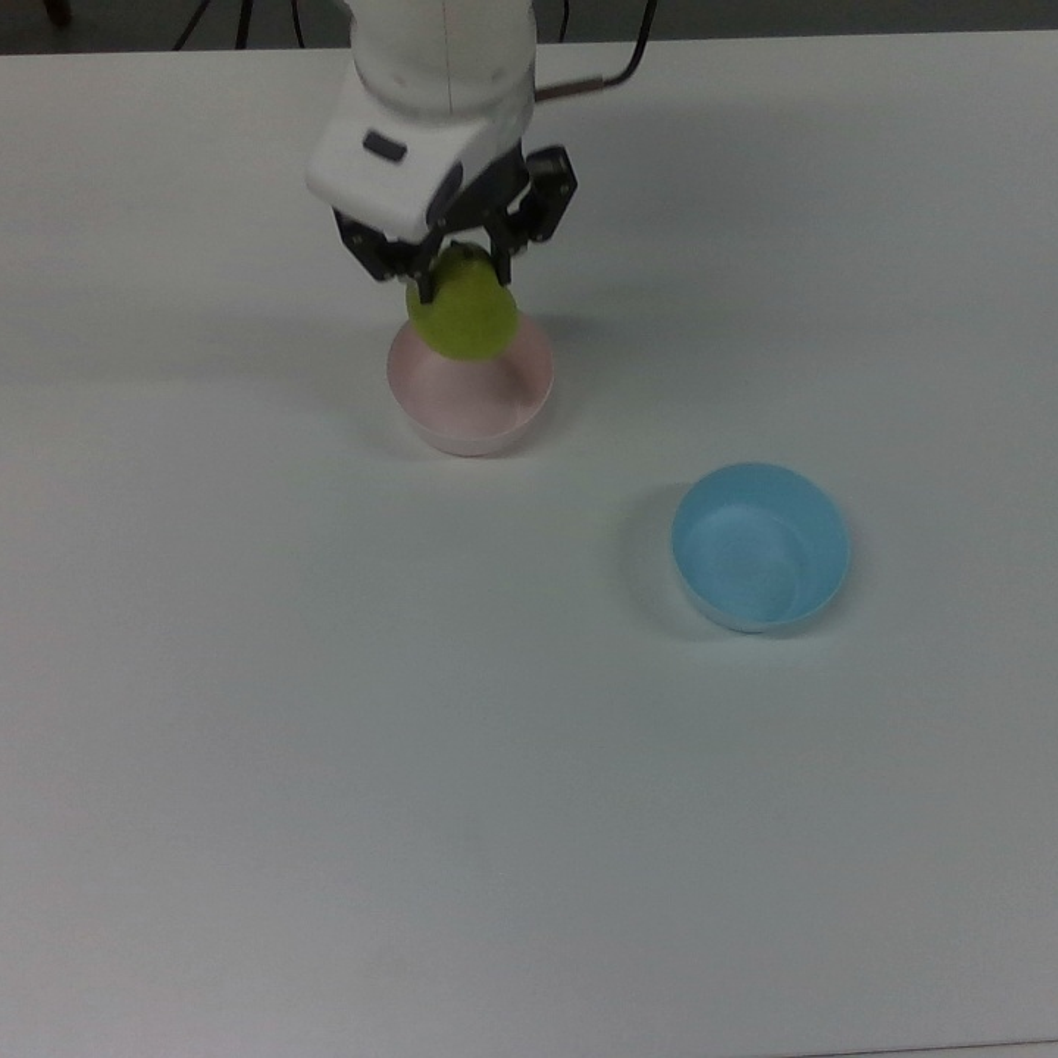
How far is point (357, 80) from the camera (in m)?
0.623
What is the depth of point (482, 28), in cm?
56.3
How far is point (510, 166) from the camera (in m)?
0.691
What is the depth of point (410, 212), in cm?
61.6
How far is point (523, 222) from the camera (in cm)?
79.1
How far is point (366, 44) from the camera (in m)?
0.598
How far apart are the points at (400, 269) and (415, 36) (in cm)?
23.7
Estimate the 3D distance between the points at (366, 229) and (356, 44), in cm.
14.6
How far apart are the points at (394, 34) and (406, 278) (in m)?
0.245
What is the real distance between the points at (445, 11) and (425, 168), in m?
0.084
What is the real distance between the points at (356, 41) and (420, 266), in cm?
19.2
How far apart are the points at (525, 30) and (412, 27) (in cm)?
6.6
